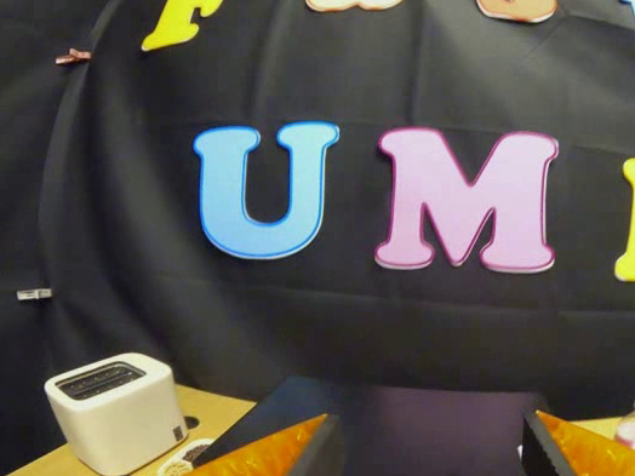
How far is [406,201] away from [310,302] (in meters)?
0.306

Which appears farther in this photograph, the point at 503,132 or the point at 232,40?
the point at 232,40

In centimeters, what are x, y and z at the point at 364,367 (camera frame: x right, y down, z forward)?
(8.7, 31.1, 79.2)

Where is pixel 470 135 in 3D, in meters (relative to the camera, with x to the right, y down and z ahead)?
(0.293, -0.241, 0.723)

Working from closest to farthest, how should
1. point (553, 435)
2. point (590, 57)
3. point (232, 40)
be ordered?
point (553, 435) < point (590, 57) < point (232, 40)

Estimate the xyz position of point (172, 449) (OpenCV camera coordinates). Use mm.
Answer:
(-278, 391, 553)

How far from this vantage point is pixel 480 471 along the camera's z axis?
0.828 ft

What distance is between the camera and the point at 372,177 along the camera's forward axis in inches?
30.62

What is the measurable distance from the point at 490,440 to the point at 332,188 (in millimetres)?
613

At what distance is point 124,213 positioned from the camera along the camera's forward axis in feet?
3.068

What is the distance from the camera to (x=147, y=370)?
577mm

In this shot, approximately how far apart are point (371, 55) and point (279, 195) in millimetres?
398

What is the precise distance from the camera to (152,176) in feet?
3.031

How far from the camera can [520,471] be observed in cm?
24.0

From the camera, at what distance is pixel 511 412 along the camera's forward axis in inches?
13.77

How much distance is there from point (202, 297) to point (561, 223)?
0.796m

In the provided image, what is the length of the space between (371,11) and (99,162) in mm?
816

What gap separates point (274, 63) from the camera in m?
0.835

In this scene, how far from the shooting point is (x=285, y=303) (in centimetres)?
83.4

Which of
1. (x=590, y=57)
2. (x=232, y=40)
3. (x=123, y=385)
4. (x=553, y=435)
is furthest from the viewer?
(x=232, y=40)

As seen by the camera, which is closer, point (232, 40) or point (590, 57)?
point (590, 57)

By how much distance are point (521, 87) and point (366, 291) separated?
23.04 inches

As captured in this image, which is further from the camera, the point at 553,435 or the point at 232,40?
the point at 232,40
